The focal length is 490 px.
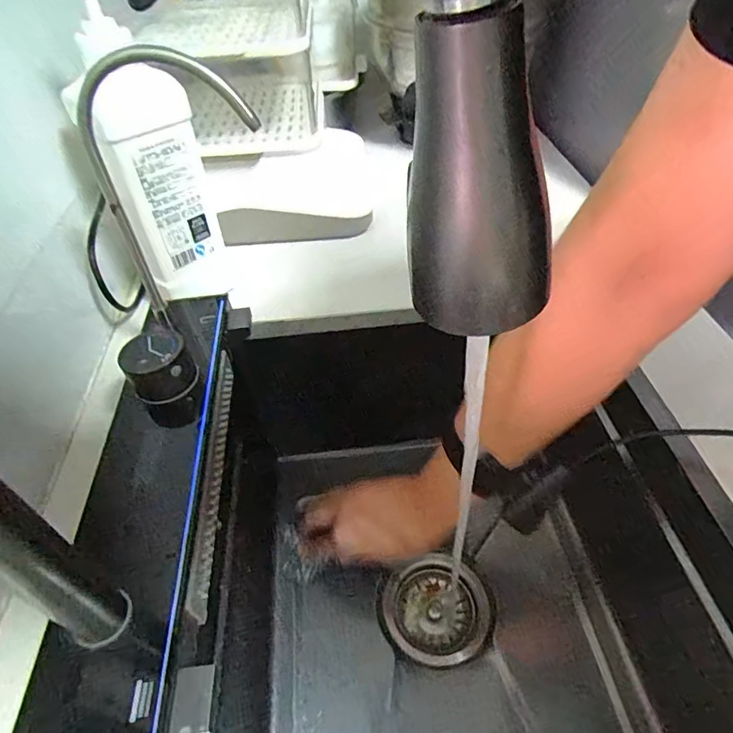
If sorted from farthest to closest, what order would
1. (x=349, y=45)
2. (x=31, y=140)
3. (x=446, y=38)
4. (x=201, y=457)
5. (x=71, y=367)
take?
(x=349, y=45)
(x=71, y=367)
(x=31, y=140)
(x=201, y=457)
(x=446, y=38)

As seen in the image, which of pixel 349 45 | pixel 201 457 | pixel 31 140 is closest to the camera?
pixel 201 457

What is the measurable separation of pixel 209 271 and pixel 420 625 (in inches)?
17.06

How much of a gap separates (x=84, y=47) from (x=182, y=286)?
0.204 metres

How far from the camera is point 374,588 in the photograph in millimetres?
522

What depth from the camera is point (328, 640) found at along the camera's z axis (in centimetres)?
48.3

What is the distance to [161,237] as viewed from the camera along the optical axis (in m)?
0.450

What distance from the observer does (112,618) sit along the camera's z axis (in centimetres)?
27.1

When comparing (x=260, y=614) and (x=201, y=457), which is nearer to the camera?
(x=201, y=457)

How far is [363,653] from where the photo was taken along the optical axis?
1.577 feet

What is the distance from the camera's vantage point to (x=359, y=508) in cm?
45.7

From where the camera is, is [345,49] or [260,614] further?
[345,49]

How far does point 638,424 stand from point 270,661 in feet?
1.275

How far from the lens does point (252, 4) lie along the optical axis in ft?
1.967

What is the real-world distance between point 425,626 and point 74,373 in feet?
1.461

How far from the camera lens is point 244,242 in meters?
0.599

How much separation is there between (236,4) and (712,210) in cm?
60.5

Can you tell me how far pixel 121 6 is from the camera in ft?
1.530

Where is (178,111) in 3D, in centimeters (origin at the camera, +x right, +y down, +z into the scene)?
(-15.6, -21.1, 40.4)

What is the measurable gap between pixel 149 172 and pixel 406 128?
48.6 cm

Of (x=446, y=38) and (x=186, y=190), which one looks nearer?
(x=446, y=38)

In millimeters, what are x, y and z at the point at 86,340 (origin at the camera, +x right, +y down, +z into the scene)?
(-281, -26, 489)

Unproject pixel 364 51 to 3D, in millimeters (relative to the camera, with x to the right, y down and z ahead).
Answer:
(-2, -497, 769)
